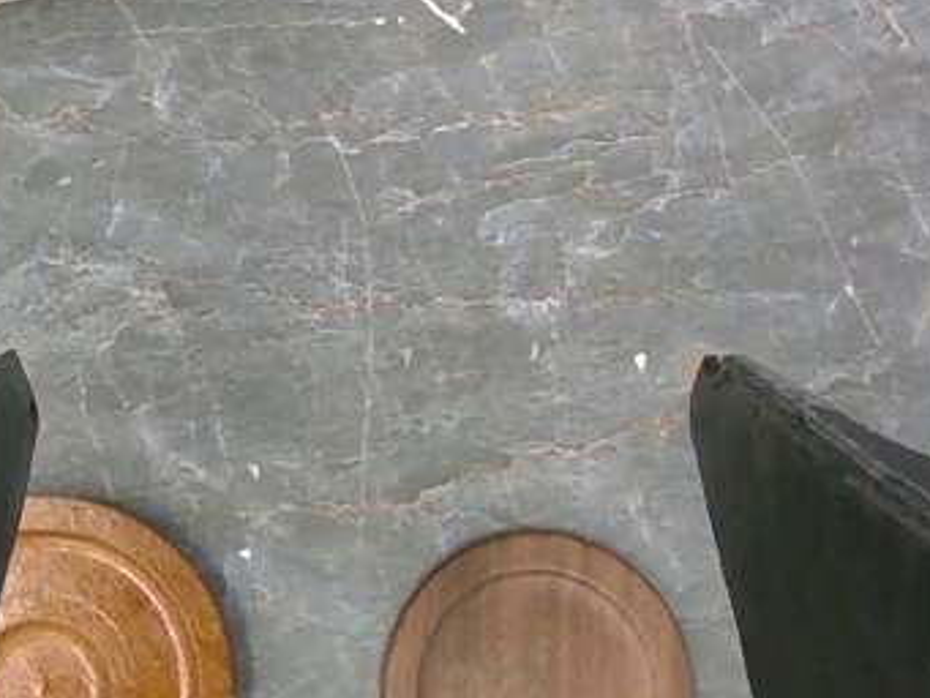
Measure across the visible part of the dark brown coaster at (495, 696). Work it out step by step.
Physical span ≈ 8.9 cm
Opposite edges: (383, 696), (694, 696)
Span in pixels = 694 - 383 = 311 px
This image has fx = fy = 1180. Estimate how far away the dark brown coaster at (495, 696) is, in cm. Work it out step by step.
Depth = focal length × physical span / span in pixels = 1180 × 8.9 / 311 = 33.8 cm
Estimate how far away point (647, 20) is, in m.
0.40
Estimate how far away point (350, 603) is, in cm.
34.4
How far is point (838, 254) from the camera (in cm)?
37.7
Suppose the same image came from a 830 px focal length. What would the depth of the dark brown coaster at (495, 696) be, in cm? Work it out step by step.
Depth = focal length × physical span / span in pixels = 830 × 8.9 / 311 = 23.8 cm
